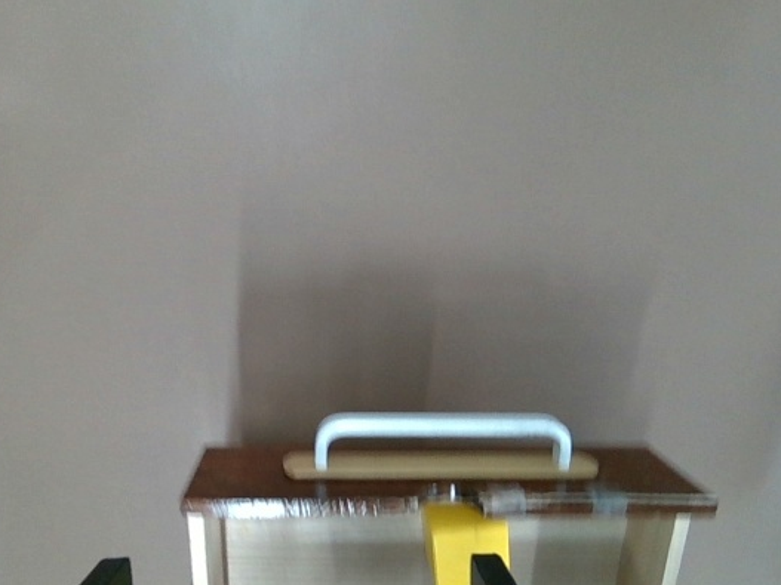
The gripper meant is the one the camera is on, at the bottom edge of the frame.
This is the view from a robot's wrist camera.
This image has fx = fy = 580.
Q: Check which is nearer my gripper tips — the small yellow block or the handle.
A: The handle.
